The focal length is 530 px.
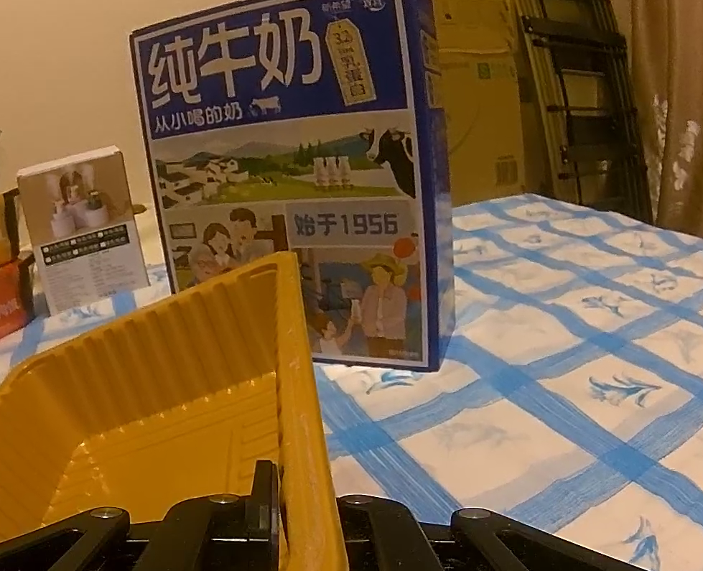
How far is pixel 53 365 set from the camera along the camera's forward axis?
0.30 metres

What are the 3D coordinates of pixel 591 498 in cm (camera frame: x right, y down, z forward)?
(12.6, 10.4, 24.1)

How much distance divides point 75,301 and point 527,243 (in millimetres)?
577

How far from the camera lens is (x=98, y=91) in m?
1.06

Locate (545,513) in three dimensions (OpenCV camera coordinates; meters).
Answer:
(0.098, 0.108, 0.235)

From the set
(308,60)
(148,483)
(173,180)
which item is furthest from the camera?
(173,180)

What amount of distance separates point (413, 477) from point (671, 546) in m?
0.14

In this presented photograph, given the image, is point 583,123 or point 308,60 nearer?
point 308,60

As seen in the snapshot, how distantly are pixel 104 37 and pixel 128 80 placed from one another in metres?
0.12

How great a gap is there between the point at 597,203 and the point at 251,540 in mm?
1666

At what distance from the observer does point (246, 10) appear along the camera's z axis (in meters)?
0.34

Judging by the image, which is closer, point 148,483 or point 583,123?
point 148,483

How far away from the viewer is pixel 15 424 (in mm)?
258

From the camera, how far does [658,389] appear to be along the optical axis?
1.076 ft

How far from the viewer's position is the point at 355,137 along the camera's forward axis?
349mm

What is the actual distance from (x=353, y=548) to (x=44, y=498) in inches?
9.40

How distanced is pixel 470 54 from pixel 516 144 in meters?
0.19

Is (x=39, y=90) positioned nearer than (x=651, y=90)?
Yes

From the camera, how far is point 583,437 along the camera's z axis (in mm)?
290

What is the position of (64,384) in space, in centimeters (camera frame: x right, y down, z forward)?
(-18.3, 6.1, 30.4)

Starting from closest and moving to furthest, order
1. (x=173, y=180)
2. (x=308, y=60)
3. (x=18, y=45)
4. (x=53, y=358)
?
(x=53, y=358) → (x=308, y=60) → (x=173, y=180) → (x=18, y=45)

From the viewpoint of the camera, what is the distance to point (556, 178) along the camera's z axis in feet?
4.61

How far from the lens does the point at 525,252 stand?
0.64 meters
